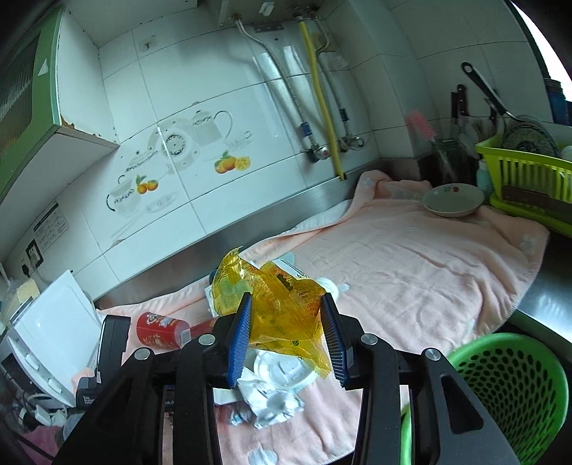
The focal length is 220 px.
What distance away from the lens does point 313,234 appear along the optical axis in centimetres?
60.0

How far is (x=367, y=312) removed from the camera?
1.001 feet

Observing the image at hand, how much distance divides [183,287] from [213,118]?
0.480m

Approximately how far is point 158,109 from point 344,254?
608 mm

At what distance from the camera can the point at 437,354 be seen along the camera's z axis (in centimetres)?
6.1

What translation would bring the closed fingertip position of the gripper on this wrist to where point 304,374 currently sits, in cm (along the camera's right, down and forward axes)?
(2.4, 13.4, 12.0)

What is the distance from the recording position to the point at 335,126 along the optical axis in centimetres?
59.7

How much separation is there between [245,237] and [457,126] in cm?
81.1

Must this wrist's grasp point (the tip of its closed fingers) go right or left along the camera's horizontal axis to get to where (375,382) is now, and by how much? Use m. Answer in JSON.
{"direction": "right", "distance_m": 0.027}

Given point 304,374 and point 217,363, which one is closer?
point 217,363

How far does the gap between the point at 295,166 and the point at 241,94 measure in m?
0.267

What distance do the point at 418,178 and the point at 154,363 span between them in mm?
723

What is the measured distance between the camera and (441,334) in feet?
0.692

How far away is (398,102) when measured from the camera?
0.496 metres

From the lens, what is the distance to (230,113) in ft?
1.681

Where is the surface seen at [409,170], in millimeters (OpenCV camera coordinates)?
(394, -230, 590)

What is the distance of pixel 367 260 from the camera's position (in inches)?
16.44

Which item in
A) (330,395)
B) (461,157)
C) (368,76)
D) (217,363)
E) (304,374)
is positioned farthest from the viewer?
(368,76)

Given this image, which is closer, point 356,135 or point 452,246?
point 452,246

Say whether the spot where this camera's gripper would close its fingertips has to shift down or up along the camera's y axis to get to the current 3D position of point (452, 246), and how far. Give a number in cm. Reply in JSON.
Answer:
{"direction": "up", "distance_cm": 3.1}

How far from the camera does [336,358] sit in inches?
3.13

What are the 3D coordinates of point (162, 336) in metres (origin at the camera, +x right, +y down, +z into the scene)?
(-0.232, 0.176, 0.342)

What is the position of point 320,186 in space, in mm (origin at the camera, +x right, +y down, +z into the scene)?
(105, -170, 635)

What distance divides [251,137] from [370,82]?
17.09 inches

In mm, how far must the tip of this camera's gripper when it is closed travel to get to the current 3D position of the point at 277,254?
446

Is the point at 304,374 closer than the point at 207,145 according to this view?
Yes

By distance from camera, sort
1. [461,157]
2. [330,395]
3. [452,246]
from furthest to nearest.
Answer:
[461,157]
[452,246]
[330,395]
